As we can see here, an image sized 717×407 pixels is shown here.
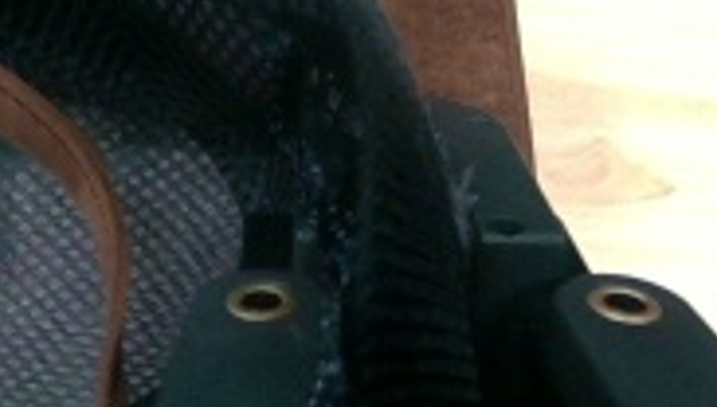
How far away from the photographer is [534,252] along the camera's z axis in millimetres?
84

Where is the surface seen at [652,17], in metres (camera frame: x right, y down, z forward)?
(0.109, -0.070, 0.319)

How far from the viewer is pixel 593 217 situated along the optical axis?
0.27 meters

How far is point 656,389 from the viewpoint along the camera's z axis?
65 millimetres

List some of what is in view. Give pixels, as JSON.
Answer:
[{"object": "black mesh band", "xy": [401, 252]}]

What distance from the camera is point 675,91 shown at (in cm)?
29.7

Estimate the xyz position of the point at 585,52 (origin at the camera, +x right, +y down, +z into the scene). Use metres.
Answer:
(0.081, -0.054, 0.307)

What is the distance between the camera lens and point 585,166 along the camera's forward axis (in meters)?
0.28

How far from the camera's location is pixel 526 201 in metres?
0.09

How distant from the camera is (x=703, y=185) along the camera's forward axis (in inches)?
10.81

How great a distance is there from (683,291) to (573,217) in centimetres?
3.7

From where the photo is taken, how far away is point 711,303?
25.1cm
